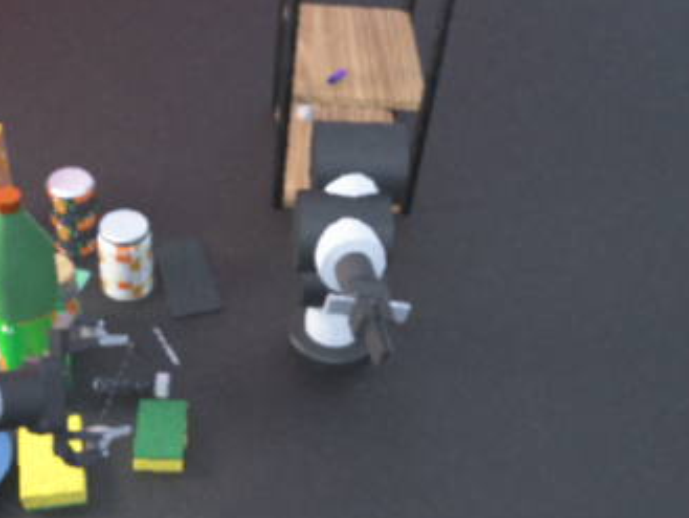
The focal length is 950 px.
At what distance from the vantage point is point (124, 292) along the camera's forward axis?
1345 mm

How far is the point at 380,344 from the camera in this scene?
935 mm

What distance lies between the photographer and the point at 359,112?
1.775m

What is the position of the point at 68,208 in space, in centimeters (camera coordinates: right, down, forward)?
(-40.0, -7.2, 135.5)

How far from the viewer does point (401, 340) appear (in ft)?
4.484

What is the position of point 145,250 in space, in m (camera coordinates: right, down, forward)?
(-0.279, -0.011, 1.318)

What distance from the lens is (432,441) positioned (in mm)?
1235

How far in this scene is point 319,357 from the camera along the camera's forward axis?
4.194ft

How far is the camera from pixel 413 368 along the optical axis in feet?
4.362

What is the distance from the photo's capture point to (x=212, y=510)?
1116mm

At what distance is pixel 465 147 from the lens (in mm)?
1752
